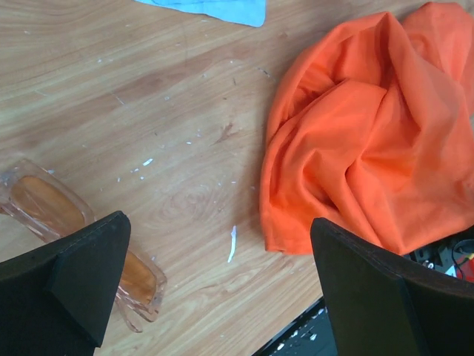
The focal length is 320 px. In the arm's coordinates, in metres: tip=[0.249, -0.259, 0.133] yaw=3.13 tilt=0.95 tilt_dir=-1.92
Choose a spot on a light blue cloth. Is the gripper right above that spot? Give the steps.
Light blue cloth: pixel (245, 16)
Where the gripper would land: (157, 203)
Error right in the image ≈ 0.074 m
Error up in the image ≈ 0.167 m
Image right, in the arm's axes = (cos(yaw), sin(yaw)) = (cos(3.13), sin(3.13)) = (-1.000, 0.012)
Image up, in the arm's axes = (-sin(yaw), cos(yaw)) = (-0.012, -1.000)
Move = error right * image right + error up * image up = 0.074 * (-1.000, 0.012) + 0.167 * (-0.012, -1.000) = (-0.076, -0.166) m
Target = tip + move = (0.249, -0.259) + (-0.076, -0.166) = (0.173, -0.425) m
Distance to move = sqrt((-0.076)^2 + (-0.166)^2) = 0.183 m
Lined up (within 0.02 m)? 0.183 >= 0.02, so no
